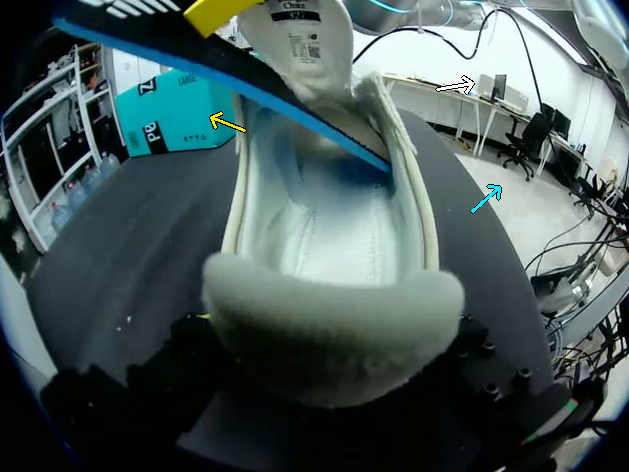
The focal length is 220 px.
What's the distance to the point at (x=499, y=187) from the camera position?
1.65 m

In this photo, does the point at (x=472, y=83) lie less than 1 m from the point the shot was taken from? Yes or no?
No

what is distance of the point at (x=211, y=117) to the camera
0.29 m

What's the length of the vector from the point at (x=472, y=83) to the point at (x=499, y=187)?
1.69 m

